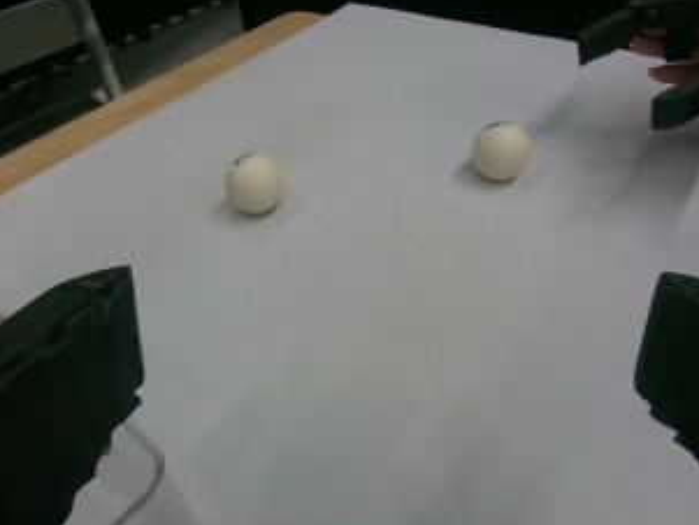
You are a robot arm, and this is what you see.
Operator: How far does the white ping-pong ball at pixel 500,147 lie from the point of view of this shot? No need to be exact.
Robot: It's about 34 cm away.
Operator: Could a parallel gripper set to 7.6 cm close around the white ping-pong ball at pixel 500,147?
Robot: yes
